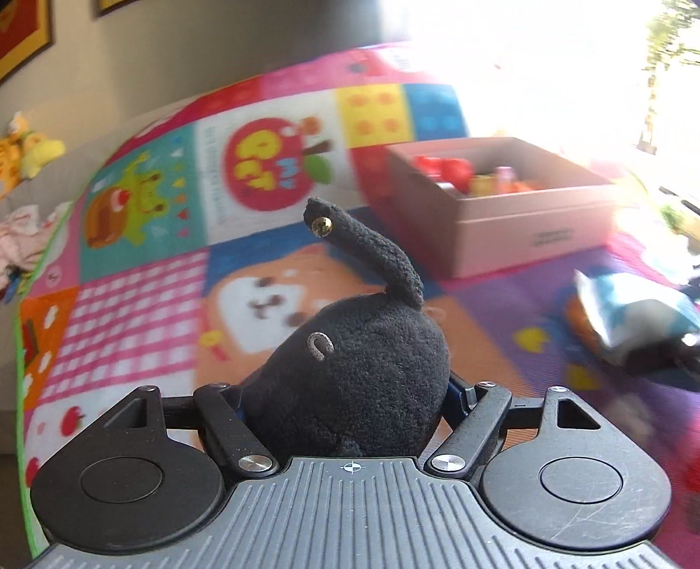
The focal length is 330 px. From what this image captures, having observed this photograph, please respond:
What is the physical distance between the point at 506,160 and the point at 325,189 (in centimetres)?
25.6

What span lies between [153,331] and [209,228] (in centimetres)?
16.2

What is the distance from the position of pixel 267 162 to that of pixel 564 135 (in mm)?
543

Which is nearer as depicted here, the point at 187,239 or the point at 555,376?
the point at 555,376

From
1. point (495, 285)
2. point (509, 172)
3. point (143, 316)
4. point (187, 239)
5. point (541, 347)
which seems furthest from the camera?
point (187, 239)

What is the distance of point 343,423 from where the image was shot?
0.086 meters

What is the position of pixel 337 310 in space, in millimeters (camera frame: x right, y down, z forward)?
(-5, 7, 108)

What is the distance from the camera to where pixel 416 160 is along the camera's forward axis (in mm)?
364

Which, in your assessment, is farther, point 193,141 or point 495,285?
point 193,141

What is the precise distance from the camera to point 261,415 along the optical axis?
0.092 meters

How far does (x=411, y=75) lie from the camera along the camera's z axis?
41.9 cm

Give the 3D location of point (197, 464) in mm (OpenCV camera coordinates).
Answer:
(-33, 37, 57)

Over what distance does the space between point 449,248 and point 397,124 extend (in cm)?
25.8

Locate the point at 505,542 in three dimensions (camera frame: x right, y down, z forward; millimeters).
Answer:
(25, 41, 37)

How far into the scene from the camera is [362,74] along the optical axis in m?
0.409

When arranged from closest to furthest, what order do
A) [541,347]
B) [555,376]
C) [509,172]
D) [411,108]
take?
[555,376]
[541,347]
[509,172]
[411,108]

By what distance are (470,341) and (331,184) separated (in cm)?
28.3

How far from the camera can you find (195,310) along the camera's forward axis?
0.268 m

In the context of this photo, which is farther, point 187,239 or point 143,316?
point 187,239

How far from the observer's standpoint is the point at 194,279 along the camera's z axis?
0.309m

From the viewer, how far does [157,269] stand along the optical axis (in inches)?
13.32

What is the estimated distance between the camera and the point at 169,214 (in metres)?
0.358

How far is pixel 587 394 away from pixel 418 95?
0.444 meters
